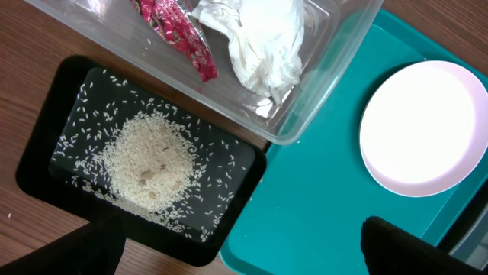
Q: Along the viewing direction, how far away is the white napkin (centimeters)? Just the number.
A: 28.6
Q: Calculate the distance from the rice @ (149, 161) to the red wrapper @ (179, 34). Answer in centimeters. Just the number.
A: 17.2
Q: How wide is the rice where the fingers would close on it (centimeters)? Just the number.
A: 11.4
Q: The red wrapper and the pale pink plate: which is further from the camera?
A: pale pink plate
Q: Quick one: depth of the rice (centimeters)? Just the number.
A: 34.2
